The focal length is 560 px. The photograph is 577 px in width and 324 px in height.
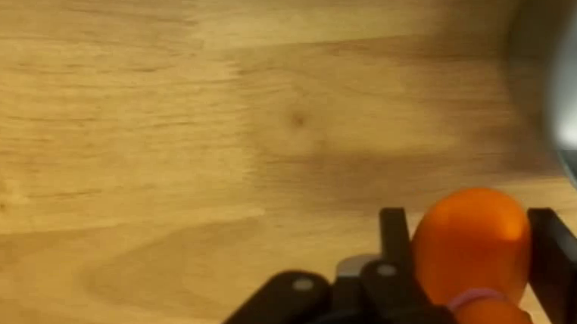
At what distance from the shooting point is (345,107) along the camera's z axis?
238mm

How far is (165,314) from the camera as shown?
0.957 feet

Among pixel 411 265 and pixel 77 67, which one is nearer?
pixel 411 265

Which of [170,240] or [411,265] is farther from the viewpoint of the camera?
[170,240]

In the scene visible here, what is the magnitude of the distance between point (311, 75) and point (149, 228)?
0.355 feet

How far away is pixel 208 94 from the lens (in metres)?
0.244

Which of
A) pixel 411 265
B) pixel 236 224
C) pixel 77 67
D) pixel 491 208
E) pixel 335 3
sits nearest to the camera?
pixel 411 265

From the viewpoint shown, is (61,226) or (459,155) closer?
(459,155)

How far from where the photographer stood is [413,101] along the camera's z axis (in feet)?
0.765

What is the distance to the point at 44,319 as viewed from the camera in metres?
0.300

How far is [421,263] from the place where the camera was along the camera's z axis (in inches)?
6.25

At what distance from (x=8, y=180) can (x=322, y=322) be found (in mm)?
207

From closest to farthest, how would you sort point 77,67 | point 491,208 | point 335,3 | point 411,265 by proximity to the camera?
point 411,265, point 491,208, point 335,3, point 77,67

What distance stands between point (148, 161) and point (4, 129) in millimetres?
62

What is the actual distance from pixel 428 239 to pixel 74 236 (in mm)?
186

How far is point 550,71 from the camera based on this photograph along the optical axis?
157 mm

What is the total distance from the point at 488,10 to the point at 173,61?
13.0cm

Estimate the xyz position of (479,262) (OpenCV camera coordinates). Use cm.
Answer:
(5.2, 2.8, 14.6)

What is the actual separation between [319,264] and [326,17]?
117mm

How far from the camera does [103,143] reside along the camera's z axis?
0.259 metres

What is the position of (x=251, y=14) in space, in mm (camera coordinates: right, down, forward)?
(-14, -59, 228)

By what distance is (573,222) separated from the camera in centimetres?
24.5

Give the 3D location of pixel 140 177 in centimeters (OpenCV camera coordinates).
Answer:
(-6.6, 0.7, 26.3)
